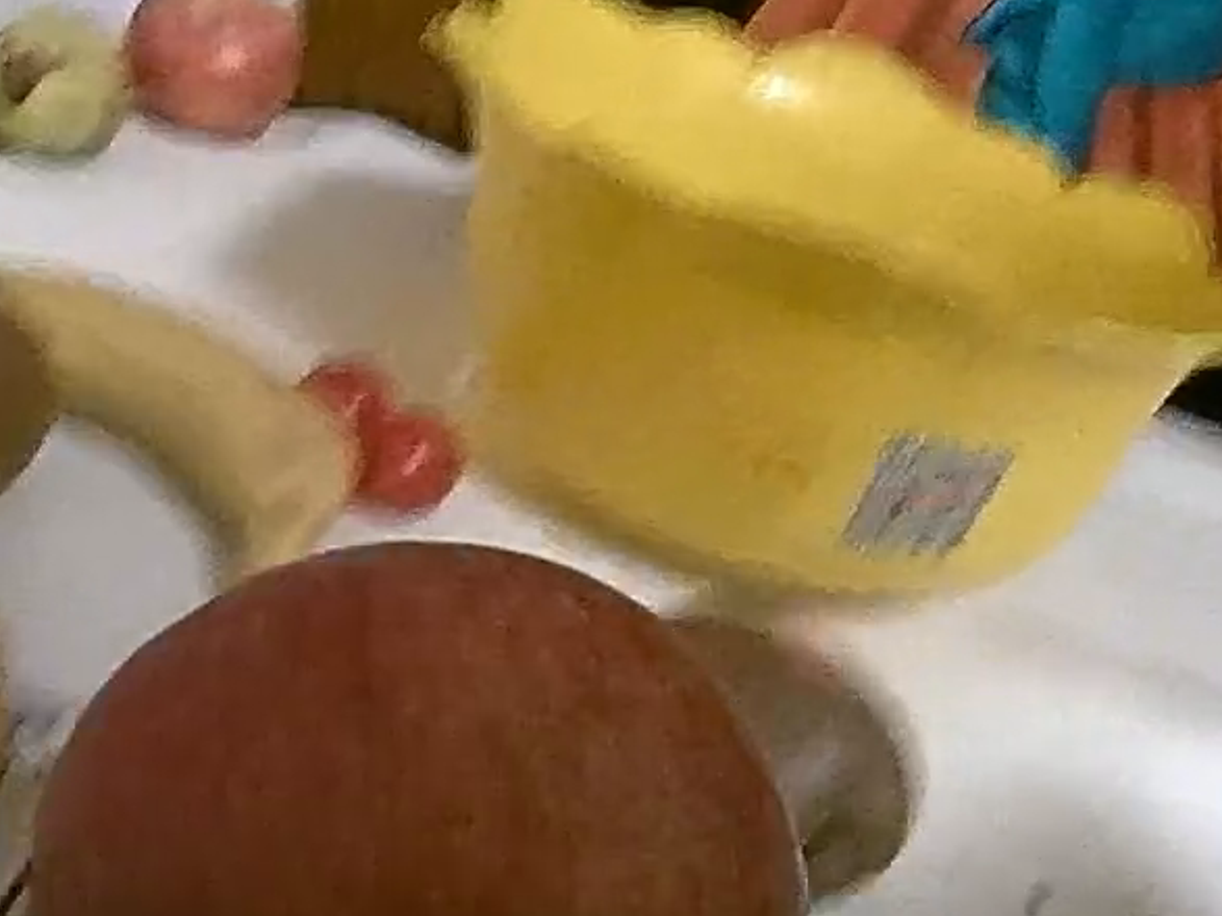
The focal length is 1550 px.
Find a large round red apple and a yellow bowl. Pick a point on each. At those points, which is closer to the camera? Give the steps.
Large round red apple: at (413, 881), depth ≈ 11.3 cm
Yellow bowl: at (796, 327), depth ≈ 28.8 cm
Comparison: 11.3 < 28.8
Answer: large round red apple
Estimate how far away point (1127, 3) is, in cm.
89.4
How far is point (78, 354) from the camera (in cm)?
33.7
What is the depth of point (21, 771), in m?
0.254
